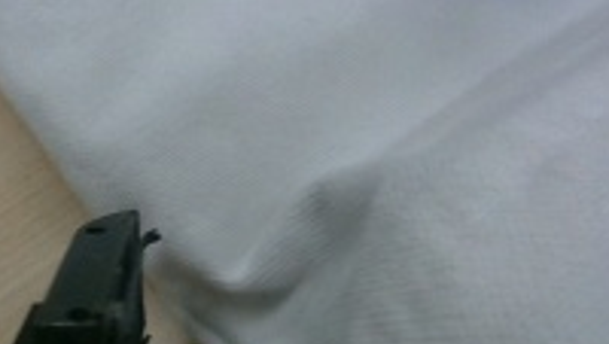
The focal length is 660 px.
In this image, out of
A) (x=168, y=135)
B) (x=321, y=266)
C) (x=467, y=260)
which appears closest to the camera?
(x=467, y=260)

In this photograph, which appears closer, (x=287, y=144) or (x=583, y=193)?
(x=583, y=193)

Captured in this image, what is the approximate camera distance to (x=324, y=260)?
10.5cm

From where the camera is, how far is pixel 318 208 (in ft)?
0.349

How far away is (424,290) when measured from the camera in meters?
0.077

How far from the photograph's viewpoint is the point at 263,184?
117mm

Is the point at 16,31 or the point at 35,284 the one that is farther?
the point at 16,31

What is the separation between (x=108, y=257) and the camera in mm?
81

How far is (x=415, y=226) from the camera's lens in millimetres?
82

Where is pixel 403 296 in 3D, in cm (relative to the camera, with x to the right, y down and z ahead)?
(1.1, 1.5, 7.9)

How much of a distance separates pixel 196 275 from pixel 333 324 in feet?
0.080

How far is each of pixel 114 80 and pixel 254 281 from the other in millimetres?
63

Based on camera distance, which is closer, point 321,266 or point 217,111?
point 321,266

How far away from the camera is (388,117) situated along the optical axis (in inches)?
4.85

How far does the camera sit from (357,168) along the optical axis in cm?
11.2

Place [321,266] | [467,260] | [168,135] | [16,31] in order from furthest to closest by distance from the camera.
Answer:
[16,31] → [168,135] → [321,266] → [467,260]

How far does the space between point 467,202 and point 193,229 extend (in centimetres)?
5.0

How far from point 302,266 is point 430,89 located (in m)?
0.043

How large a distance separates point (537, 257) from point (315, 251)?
37 mm

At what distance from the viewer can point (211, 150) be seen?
0.124m

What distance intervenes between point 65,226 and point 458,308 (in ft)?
0.290

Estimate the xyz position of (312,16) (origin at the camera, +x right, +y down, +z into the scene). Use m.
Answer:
(0.001, -0.030, 0.134)

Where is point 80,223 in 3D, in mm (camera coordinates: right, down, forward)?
(-45, 10, 129)
